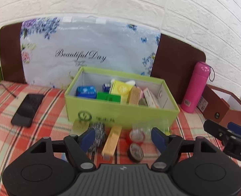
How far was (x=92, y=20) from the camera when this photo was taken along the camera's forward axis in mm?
304

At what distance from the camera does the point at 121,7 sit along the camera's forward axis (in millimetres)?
301

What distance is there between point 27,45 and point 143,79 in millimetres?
427

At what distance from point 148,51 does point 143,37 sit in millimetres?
47

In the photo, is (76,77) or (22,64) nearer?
(76,77)

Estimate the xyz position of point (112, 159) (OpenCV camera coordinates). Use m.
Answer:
(-0.019, 0.132, 0.245)

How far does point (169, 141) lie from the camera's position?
100 millimetres

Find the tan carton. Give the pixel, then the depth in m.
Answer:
(111,140), 0.252 m

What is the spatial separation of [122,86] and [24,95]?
13.57 inches

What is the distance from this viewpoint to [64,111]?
32.6cm

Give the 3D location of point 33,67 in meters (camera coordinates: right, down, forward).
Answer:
(-0.323, -0.114, 0.365)

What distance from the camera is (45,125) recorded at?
271mm

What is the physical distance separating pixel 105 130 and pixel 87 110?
0.07m

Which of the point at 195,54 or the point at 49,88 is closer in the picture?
the point at 195,54

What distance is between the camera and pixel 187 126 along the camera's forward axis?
1.195 ft

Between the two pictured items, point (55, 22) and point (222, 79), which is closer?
point (55, 22)

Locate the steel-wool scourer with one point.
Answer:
[98,134]

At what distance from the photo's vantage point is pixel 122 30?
0.32 meters

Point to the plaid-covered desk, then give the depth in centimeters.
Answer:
(46, 113), 30.5 centimeters

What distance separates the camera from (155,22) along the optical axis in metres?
0.33
